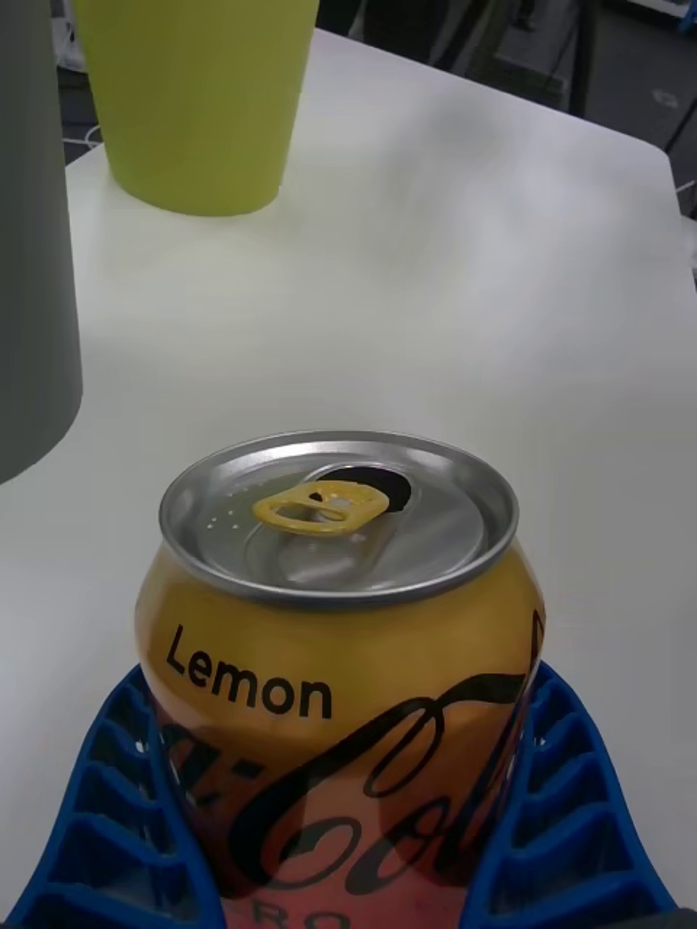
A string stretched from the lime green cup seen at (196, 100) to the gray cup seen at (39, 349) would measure 26.3 cm.
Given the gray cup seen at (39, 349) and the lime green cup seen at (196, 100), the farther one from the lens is the lime green cup.
